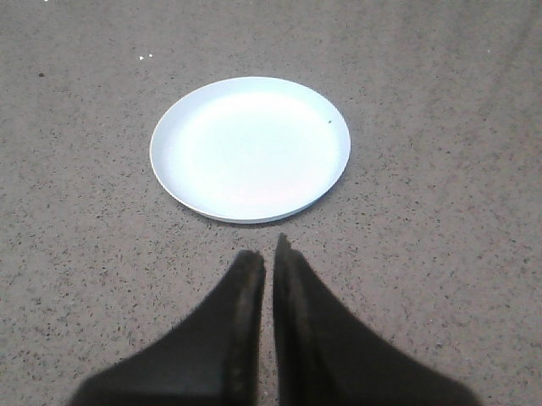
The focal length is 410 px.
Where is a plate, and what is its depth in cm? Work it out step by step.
Pixel: (247, 150)
Edges: (150, 150), (349, 150)
Apparent size = 349 - 150 = 199 px
Actual size: about 18.2 cm
Depth = focal length * actual size / apparent size = 410 * 18.2 / 199 = 37.5 cm
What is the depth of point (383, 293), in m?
0.308
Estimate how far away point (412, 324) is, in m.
0.293
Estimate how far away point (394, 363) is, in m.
0.067
